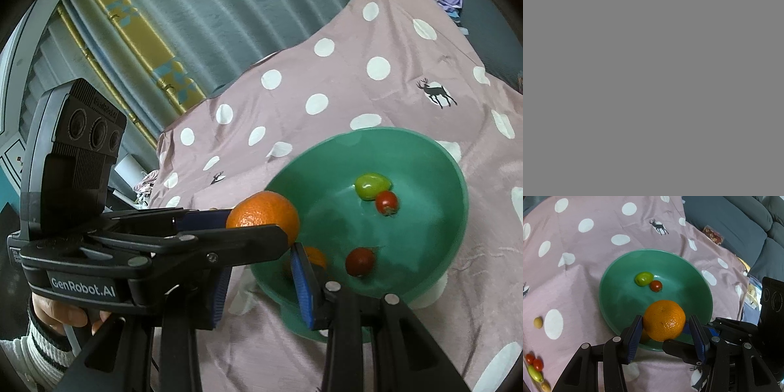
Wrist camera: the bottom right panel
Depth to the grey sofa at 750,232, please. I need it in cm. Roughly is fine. 50 centimeters
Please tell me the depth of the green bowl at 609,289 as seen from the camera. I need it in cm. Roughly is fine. 19 centimeters
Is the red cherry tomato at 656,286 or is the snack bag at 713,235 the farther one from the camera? the snack bag
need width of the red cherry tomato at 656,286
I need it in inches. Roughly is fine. 1 inch
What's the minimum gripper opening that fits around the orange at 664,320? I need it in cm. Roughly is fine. 4 centimeters
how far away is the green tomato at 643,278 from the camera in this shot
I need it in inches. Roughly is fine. 10 inches
